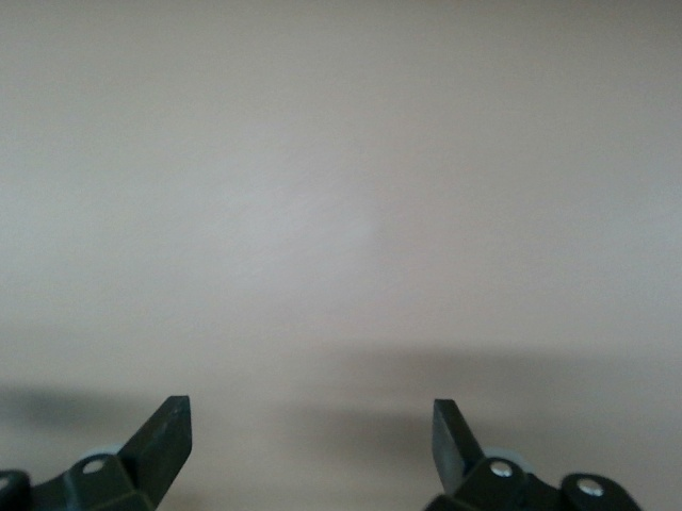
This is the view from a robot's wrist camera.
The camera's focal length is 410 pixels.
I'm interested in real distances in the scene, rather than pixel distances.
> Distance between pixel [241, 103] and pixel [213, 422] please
~24.2 cm.
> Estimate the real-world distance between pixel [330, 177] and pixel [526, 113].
~15.2 cm.
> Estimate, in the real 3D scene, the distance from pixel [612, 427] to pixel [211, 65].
~39.8 cm.
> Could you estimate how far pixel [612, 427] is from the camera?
~28.5 cm.
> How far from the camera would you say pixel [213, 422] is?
~30.5 cm.
